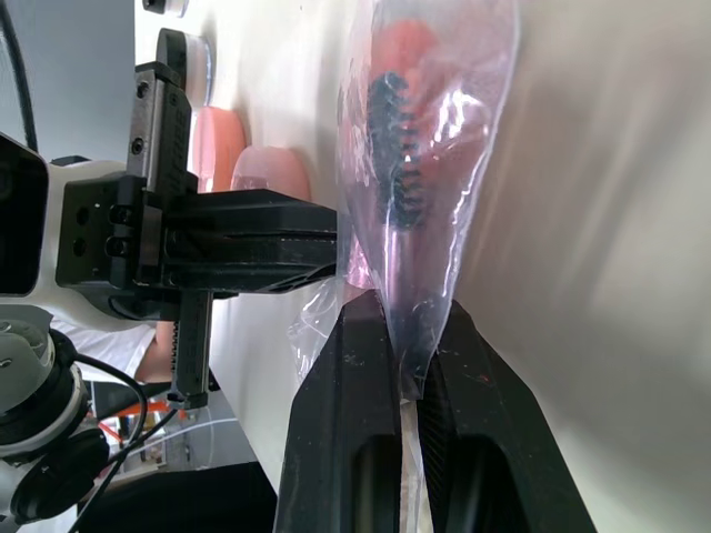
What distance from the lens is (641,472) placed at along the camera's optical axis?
7.8 centimetres

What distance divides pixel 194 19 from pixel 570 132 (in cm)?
34.8

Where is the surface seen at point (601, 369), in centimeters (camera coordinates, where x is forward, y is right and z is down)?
(8.3, 4.7, 2.0)

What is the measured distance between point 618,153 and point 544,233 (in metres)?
0.020

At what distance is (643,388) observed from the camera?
0.077m

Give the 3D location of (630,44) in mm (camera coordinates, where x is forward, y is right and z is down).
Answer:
(76, 49, -39)

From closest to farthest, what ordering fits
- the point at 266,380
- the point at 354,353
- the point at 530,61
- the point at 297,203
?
the point at 354,353 < the point at 530,61 < the point at 297,203 < the point at 266,380

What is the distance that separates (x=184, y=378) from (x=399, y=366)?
0.111 metres

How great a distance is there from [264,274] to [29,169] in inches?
3.01

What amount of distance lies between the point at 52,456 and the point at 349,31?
308mm

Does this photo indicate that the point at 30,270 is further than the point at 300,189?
No

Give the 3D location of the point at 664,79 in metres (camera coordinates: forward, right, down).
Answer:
(0.072, 0.052, -0.031)

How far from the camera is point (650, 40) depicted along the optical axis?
0.074 metres

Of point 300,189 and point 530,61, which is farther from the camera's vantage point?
point 300,189

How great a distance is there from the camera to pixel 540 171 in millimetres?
91

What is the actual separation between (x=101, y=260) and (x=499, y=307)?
0.114 meters

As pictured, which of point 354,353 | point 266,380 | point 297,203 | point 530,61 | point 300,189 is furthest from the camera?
point 266,380

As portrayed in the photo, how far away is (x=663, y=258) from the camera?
0.074 m

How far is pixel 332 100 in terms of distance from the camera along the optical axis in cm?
16.9

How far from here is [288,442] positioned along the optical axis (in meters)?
0.060

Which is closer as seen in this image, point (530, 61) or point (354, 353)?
point (354, 353)

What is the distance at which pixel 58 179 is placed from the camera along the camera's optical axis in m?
0.141

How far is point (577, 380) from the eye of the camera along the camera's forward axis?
0.285 feet
